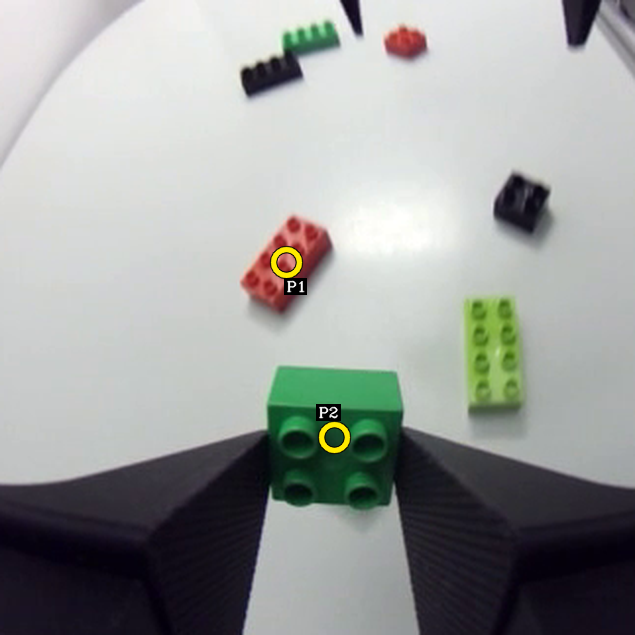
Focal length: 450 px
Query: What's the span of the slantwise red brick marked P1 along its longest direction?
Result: Around 66 millimetres, longest side.
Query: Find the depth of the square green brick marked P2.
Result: Roughly 101 millimetres from the viewpoint.
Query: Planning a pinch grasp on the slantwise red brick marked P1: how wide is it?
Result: Looks like 39 millimetres.
